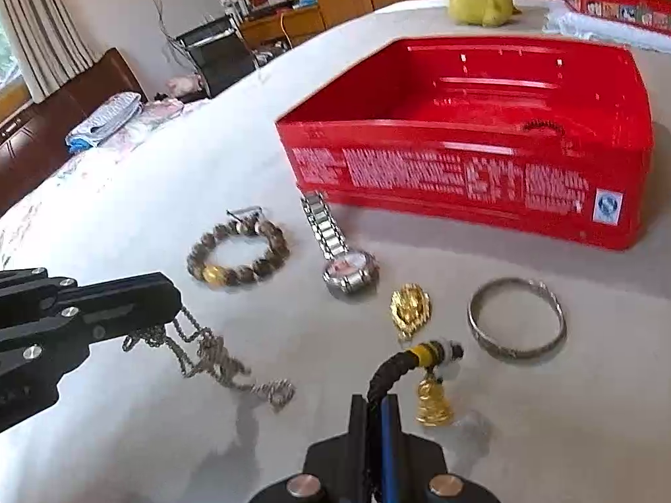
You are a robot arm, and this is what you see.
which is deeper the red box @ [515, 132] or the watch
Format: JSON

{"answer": "watch"}

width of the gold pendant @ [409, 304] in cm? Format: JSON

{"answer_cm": 2.2}

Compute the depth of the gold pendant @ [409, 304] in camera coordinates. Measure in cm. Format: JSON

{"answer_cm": 21.0}

